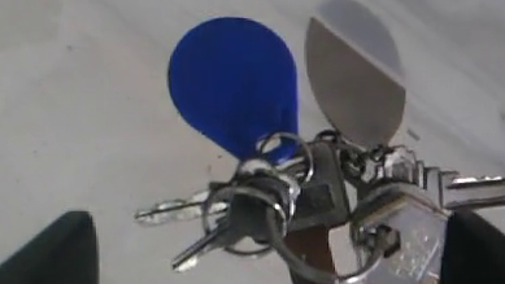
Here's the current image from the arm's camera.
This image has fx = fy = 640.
fingertip approach offset of the keys located at (309, 189) - 36 millimeters
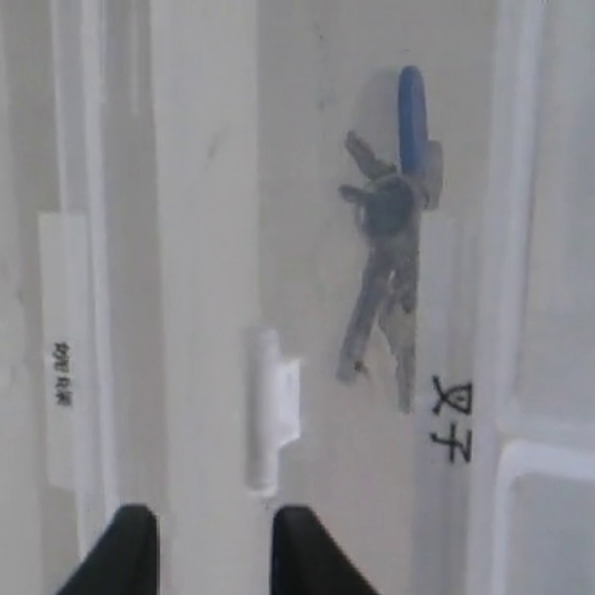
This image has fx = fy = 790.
fingertip approach offset of the blue fob located at (410, 120) - 47 millimeters
